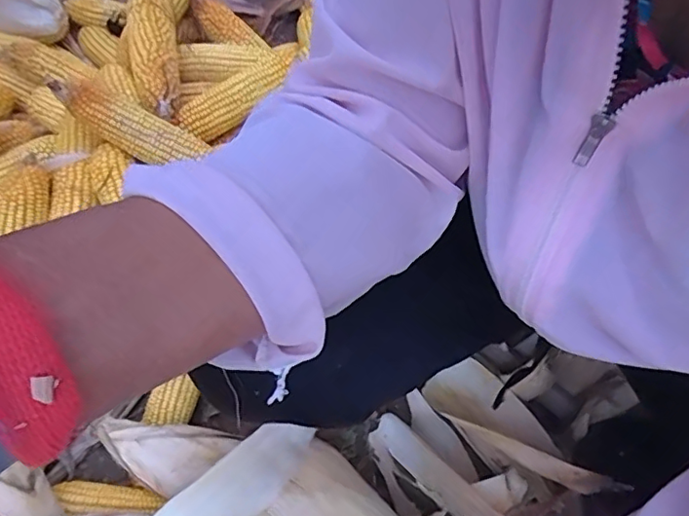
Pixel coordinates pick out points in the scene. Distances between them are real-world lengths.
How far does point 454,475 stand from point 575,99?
441mm

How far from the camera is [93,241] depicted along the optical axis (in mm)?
176

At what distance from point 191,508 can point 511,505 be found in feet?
1.02

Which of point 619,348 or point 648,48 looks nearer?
point 648,48

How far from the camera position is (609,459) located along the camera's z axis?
0.56 m

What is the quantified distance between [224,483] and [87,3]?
2.601ft

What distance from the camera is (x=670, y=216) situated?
0.783 ft

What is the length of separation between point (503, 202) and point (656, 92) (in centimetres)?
8.3

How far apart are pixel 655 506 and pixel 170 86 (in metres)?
0.65

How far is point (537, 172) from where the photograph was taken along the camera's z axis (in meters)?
0.27

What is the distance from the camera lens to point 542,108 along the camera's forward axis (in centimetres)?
24.9

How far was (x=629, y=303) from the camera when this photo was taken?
0.28 metres

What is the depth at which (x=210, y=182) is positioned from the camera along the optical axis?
0.712 feet

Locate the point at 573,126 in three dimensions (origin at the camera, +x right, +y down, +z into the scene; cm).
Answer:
(10.1, -5.8, 24.7)

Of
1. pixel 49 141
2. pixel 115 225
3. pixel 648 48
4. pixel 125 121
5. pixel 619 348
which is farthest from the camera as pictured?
pixel 49 141

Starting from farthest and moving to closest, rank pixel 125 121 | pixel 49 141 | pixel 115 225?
1. pixel 49 141
2. pixel 125 121
3. pixel 115 225

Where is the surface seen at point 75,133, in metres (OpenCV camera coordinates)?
(-0.324, -0.149, 0.678)

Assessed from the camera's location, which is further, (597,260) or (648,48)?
(597,260)

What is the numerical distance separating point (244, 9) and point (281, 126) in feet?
2.64

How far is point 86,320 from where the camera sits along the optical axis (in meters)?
0.16

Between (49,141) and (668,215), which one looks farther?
(49,141)

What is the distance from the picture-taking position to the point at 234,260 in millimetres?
199

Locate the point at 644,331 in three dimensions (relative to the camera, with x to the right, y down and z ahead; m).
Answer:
(0.157, 0.039, 0.288)
